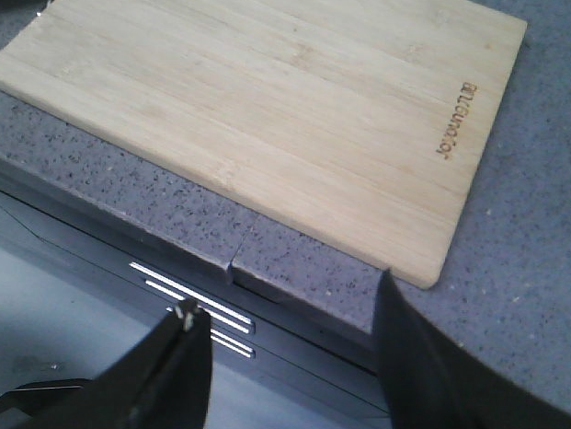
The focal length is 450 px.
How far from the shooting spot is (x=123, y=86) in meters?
0.31

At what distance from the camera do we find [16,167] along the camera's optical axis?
0.30 metres

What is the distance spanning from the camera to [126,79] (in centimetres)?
31.2

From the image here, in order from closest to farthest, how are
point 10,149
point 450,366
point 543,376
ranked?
point 450,366, point 543,376, point 10,149

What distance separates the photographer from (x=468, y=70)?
1.086ft

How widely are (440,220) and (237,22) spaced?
0.21 m

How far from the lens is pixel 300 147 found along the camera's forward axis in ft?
0.97

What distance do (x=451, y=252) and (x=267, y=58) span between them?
0.603 ft

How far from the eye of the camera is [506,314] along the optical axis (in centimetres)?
27.5

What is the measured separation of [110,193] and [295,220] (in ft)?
0.40

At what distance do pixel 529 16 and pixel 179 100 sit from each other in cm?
30.1

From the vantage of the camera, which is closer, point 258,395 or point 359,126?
point 359,126

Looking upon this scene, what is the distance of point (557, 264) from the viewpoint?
0.29m

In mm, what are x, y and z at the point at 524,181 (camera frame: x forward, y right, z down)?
(314, 164, -22)

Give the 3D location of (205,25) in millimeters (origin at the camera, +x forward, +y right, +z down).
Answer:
(335, -60, -141)

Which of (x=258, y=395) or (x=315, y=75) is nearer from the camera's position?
(x=315, y=75)

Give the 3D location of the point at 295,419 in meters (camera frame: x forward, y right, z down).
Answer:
(1.086, 0.024, 0.481)

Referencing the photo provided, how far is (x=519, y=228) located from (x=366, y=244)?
10.7 centimetres

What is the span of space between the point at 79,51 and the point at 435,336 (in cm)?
32.0

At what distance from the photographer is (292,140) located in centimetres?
29.8

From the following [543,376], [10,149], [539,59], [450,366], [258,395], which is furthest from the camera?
[258,395]

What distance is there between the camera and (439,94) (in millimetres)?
320
